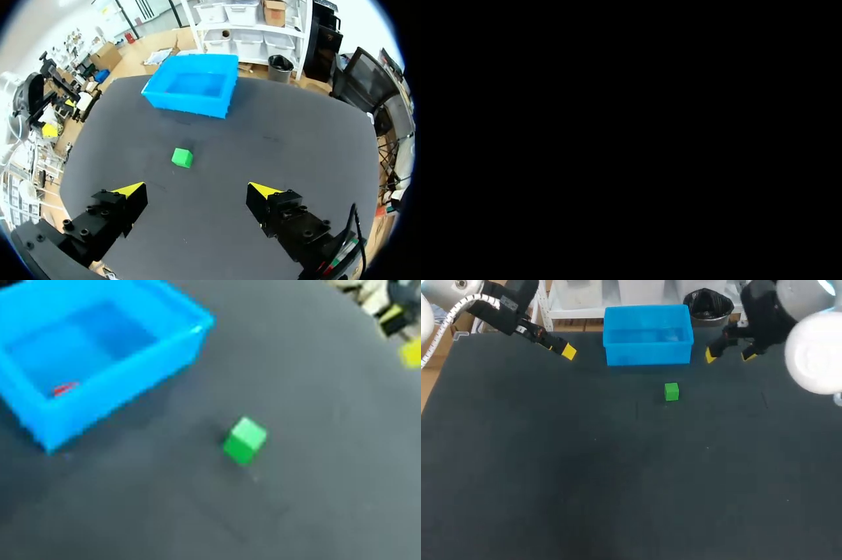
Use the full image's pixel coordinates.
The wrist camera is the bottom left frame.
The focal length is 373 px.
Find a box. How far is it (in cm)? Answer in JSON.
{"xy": [131, 386], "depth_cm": 36.7}
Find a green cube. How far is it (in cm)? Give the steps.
Location: (243, 441)
Edges: (231, 460), (256, 423)
Span in pixels = √((256 - 231)² + (460 - 423)²) = 45 px
Actual span ≈ 4.5 cm
Distance = focal length × actual span / span in pixels = 373 × 4.5 / 45 = 37.3 cm
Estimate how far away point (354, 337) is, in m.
0.655
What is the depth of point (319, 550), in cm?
35.1
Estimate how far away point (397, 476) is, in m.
0.457
